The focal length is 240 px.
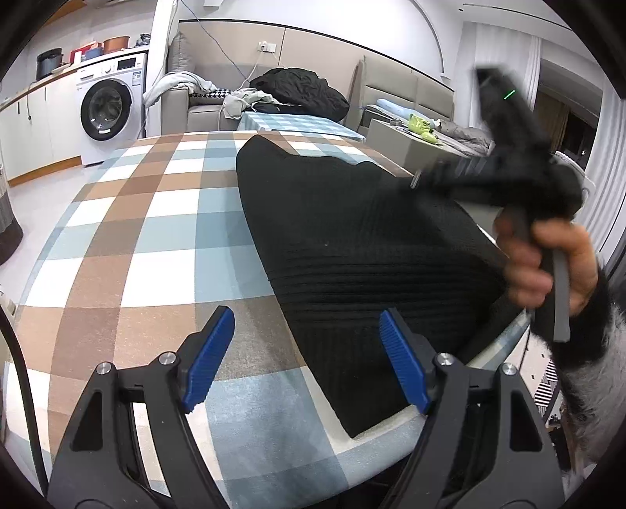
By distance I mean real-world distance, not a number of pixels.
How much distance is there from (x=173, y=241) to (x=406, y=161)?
0.915 m

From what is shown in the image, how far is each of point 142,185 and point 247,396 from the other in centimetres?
37.6

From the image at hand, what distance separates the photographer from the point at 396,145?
3.034 feet

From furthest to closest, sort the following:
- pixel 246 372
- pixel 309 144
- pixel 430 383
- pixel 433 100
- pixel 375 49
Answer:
pixel 433 100, pixel 375 49, pixel 309 144, pixel 246 372, pixel 430 383

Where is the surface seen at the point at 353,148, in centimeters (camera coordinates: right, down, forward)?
(14.8, -30.8, 69.5)

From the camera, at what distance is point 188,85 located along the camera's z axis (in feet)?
4.712

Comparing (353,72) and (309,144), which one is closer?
(309,144)

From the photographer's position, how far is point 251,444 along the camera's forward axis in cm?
11.5

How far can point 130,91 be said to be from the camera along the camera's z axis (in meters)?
1.353

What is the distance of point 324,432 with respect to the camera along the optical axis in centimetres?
12.9

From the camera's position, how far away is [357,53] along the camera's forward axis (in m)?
2.511

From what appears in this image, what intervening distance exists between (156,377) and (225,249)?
19.9cm

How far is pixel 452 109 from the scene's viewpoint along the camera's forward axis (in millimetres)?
3302

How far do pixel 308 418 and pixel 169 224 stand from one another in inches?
10.40

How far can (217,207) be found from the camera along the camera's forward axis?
0.316m

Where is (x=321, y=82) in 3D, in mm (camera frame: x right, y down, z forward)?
(145, -1522, 1845)

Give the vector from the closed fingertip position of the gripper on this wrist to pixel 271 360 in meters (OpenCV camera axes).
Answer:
(-0.026, 0.051, 0.038)

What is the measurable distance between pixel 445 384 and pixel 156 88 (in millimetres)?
2138

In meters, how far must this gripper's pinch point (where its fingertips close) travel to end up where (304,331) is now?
0.045

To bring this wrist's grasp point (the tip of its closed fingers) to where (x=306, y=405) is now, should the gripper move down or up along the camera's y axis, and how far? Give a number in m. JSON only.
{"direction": "down", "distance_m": 0.076}

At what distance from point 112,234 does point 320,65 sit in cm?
333.9

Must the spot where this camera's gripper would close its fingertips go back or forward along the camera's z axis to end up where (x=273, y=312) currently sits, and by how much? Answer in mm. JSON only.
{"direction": "forward", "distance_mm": 74}

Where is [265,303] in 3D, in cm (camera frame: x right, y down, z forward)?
(-3.6, 4.9, 21.0)

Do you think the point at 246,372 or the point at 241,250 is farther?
the point at 241,250

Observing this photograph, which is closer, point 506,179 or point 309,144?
point 506,179

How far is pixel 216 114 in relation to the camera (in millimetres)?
1618

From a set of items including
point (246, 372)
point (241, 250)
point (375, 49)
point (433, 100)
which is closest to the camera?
point (246, 372)
